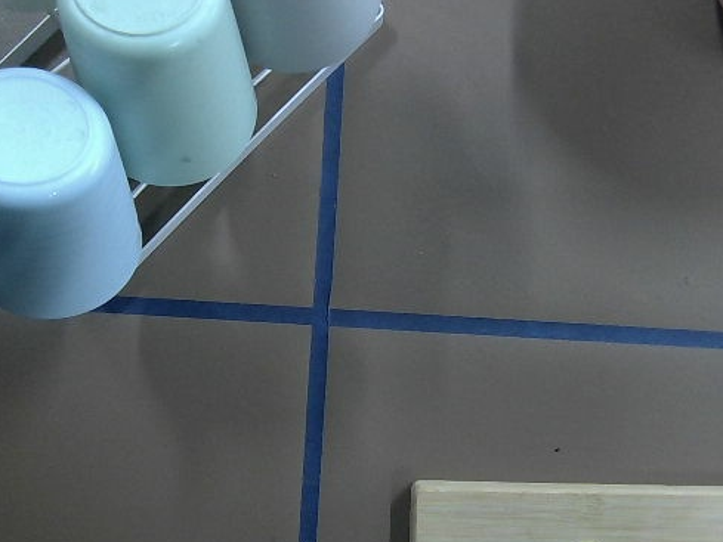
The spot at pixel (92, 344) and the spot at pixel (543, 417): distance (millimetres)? 248mm
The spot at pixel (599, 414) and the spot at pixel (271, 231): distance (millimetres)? 205mm
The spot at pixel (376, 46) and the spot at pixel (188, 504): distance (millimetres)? 271mm
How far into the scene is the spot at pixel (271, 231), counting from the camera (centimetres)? 37.8cm
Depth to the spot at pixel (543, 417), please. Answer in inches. 14.7in
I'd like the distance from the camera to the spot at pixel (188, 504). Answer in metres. 0.361m
